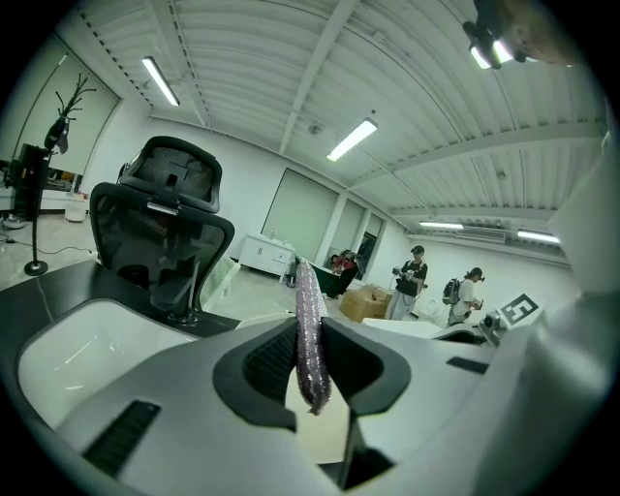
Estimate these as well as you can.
Hey, which is nearer the camera, the scrubber near column 311, row 339 or the spot at column 386, row 137? Tell me briefly.
=> The scrubber near column 311, row 339 is the nearer one.
I'd like the distance from the camera to the spot at column 325, row 251. Give it in m. A rough figure will do. Tell me briefly.
=> Estimated at 3.8 metres.
Report the depth value at the spot at column 301, row 122. Give it in m. A rough figure will do. Tell me briefly.
=> Its depth is about 2.0 metres.
Compute the depth difference, the spot at column 379, row 201 minus the spot at column 250, row 124. Give it in m. A rough figure will do. Tell me briefly.
=> Around 1.5 metres, I think.
If I'm looking through this camera, how far away is the spot at column 327, row 328? Give it in m. A rough figure will do. Tell me briefly.
=> Close to 0.1 metres.
